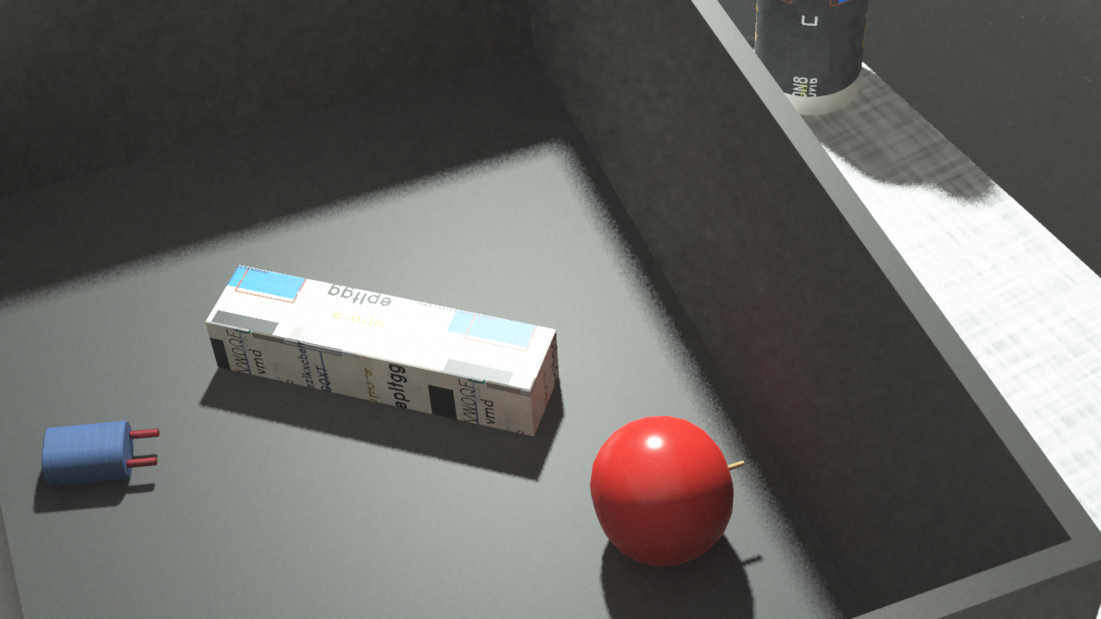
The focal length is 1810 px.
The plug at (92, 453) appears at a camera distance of 93 cm.
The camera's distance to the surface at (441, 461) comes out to 94 cm.
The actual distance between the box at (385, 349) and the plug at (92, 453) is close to 16 cm.
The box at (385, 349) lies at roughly 94 cm from the camera.
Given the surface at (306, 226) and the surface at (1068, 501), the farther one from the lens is the surface at (306, 226).
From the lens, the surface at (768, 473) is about 92 cm away.
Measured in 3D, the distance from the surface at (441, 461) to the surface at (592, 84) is 25 cm.
